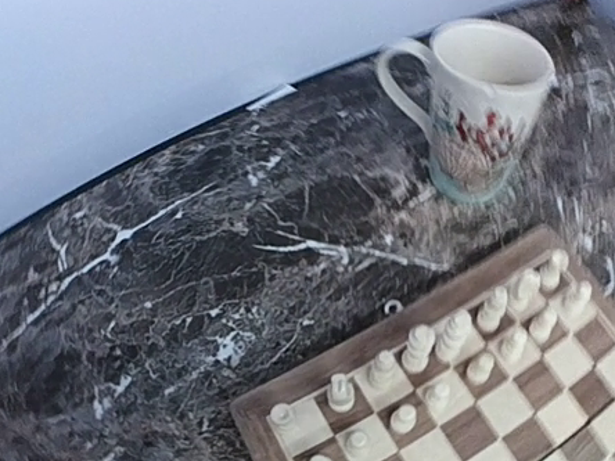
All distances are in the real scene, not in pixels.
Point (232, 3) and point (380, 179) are 232 mm apart.
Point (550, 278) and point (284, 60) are 369 mm apart.
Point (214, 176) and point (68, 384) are 238 mm apart.
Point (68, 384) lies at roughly 346 mm from the camera.
